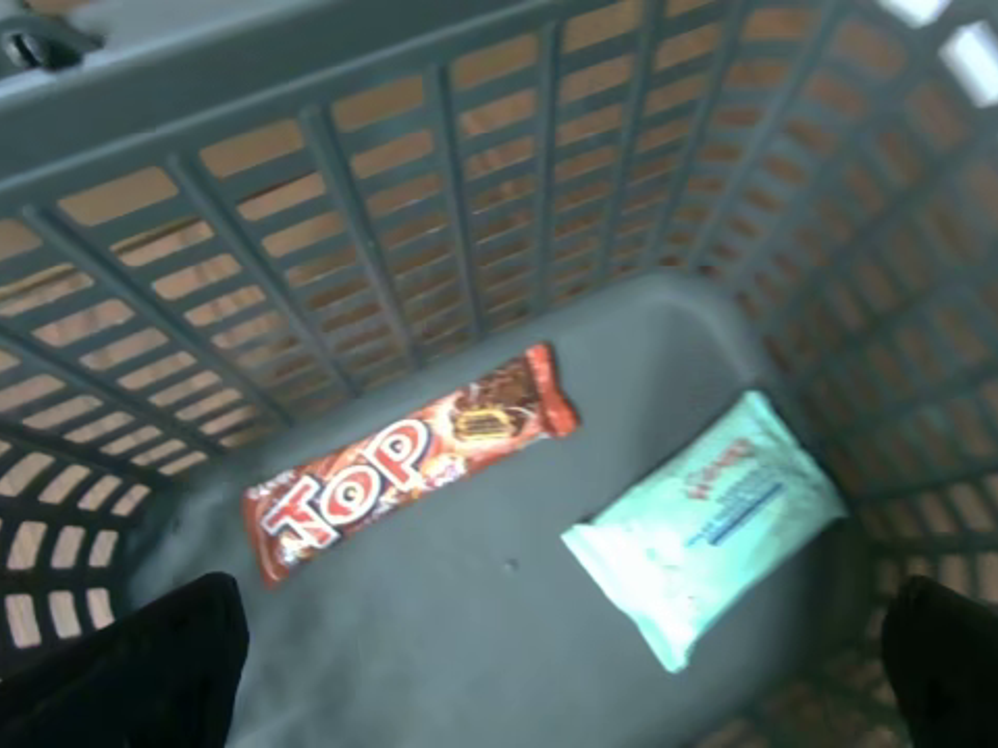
From the camera's view, does the packet near 737,501 sit to the right or to the left of the grey basket near 244,227?
A: right
B: left
A
Ignoring horizontal offset, is the grey basket near 244,227 down or up from the packet near 737,501 in the frame?
A: down
B: up
B
Is the width of the packet near 737,501 greater than 3 cm?
A: No
B: Yes
B
Does moving the packet near 737,501 to where the grey basket near 244,227 is mean moving it farther from the camera or closer to the camera?
A: farther
B: closer
B
